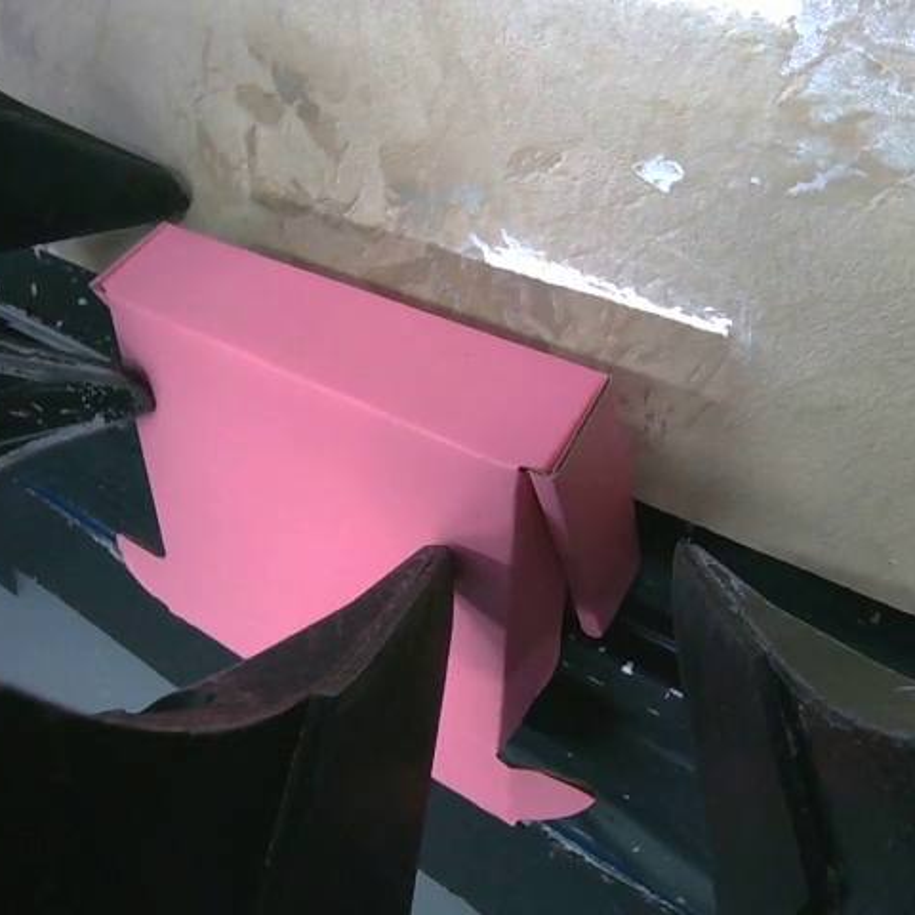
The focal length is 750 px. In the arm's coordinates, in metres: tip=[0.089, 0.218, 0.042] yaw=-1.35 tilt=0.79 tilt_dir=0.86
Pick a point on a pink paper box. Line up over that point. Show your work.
Pink paper box: pixel (338, 429)
Going straight down, the gripper lands at: (562, 558)
Offset right in the image: about -0.041 m
Offset up in the image: about 0.026 m
Image right, in the arm's axes = (cos(yaw), sin(yaw)) = (cos(-1.35), sin(-1.35)) = (0.219, -0.976)
Image up, in the arm's axes = (-sin(yaw), cos(yaw)) = (0.976, 0.219)
Move = offset right * image right + offset up * image up = -0.041 * (0.219, -0.976) + 0.026 * (0.976, 0.219) = (0.016, 0.046) m
Target = tip + move = (0.089, 0.218) + (0.016, 0.046) = (0.105, 0.264) m
Length of the move = sqrt(0.016^2 + 0.046^2) = 0.049 m
Lined up before moving (within 0.02 m)? 0.049 >= 0.02, so no
